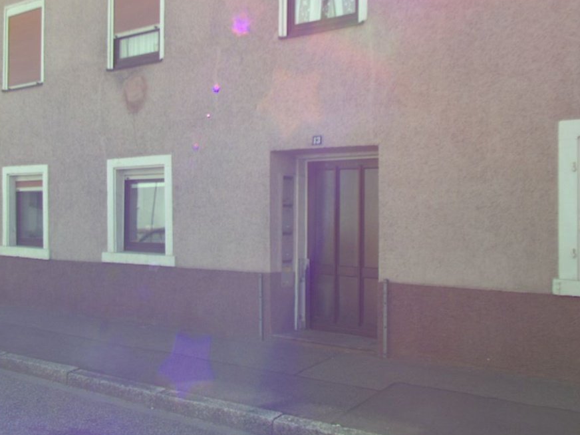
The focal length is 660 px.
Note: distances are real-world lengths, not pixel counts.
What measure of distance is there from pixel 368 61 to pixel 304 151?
142 centimetres

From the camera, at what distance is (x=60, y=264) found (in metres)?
9.80

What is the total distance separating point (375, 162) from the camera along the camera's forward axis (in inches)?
314

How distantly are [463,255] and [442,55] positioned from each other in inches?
75.6

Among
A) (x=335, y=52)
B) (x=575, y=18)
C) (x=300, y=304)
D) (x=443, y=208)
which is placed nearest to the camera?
(x=575, y=18)

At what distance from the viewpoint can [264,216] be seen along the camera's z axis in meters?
7.98

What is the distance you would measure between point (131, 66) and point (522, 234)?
17.5 ft

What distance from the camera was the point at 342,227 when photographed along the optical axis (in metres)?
8.20

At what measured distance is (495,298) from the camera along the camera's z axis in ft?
21.9

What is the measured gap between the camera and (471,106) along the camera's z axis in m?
6.78

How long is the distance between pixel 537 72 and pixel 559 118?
0.46 meters

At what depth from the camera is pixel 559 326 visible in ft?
21.0

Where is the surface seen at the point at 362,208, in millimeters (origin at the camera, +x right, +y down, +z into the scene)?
(965, -123, 9626)

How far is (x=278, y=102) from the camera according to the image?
784cm

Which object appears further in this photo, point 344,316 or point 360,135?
point 344,316

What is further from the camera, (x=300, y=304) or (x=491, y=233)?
(x=300, y=304)

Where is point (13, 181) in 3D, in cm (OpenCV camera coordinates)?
(-463, -58, 1054)

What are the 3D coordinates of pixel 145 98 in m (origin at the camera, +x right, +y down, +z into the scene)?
(-1.95, -1.58, 8.82)

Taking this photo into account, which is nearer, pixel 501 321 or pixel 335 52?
pixel 501 321

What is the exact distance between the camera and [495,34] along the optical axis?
21.8 feet

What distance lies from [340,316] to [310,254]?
156 centimetres

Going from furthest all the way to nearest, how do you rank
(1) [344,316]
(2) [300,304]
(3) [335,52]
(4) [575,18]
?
(1) [344,316], (2) [300,304], (3) [335,52], (4) [575,18]

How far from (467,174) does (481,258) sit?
791 mm
